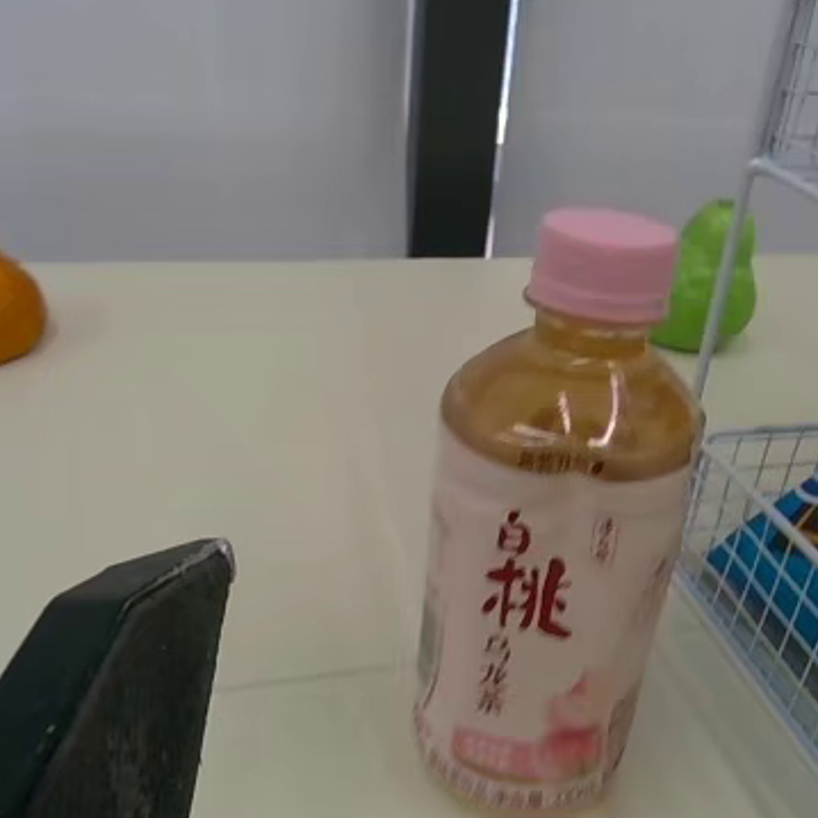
**Question:** Two boxes are each made to snugly fit one item, the yellow bottle at [570, 429] or the cap at [602, 263]. Which box is made for the yellow bottle at [570, 429], the smaller box or the bigger box?
**Answer:** the bigger box

**Question:** In image pixel coordinates, with x growing rightward, does the green pear toy have a smaller x value than the yellow bottle at [570, 429]?
**Answer:** no

**Question:** Pushing the yellow bottle at [570, 429] over toward the green pear toy: left or right, camera view?
**Answer:** right

**Question:** Does the green pear toy fall short of being as far from the camera as the cap at [602, 263]?
**Answer:** no

